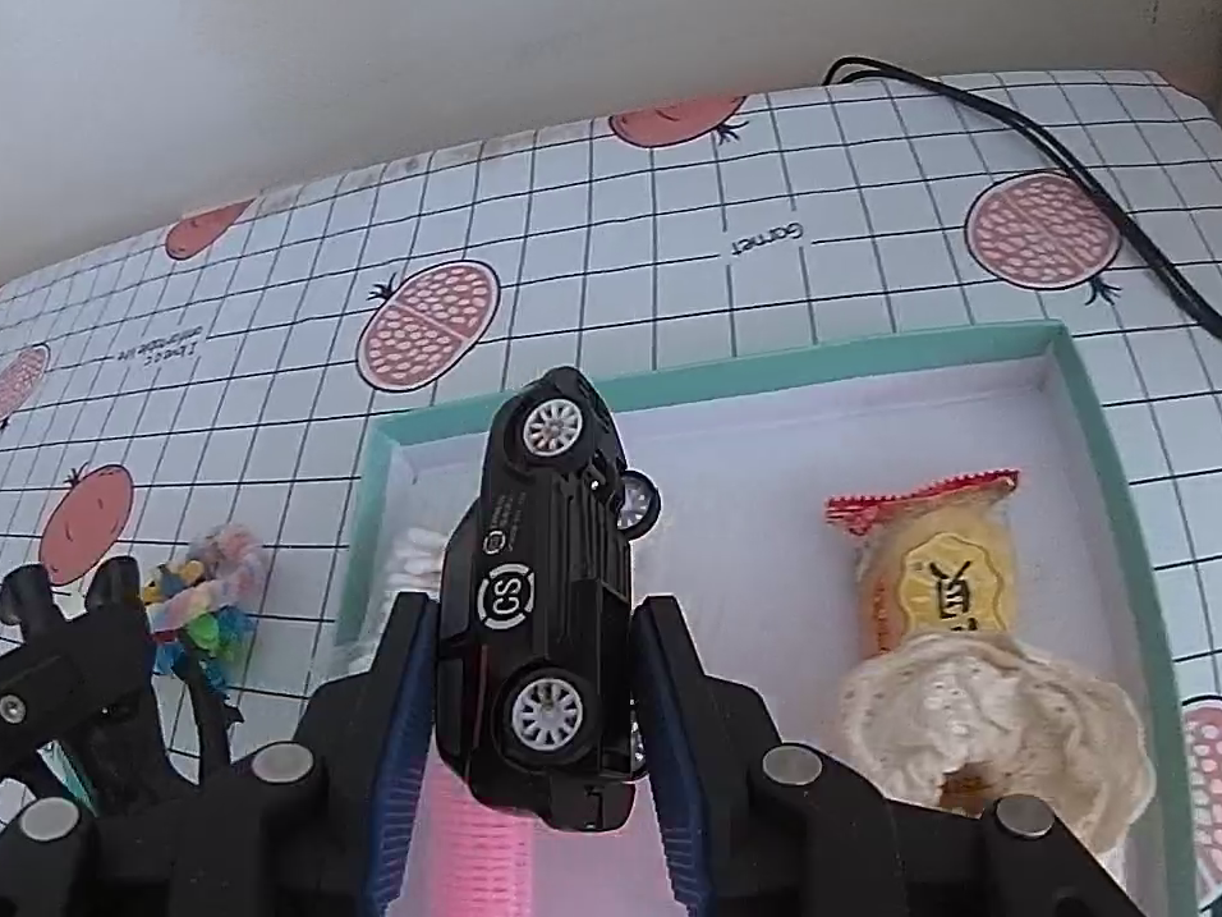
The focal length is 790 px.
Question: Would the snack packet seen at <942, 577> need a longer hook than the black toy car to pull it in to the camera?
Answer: yes

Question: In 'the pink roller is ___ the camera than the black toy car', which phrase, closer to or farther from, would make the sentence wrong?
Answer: closer to

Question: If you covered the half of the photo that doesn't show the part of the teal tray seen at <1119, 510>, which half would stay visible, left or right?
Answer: right

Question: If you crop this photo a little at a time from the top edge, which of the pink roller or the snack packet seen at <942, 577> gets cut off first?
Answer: the snack packet

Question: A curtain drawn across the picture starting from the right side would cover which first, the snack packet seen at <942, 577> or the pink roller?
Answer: the snack packet

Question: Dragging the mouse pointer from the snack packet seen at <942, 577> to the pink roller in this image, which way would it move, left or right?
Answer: left

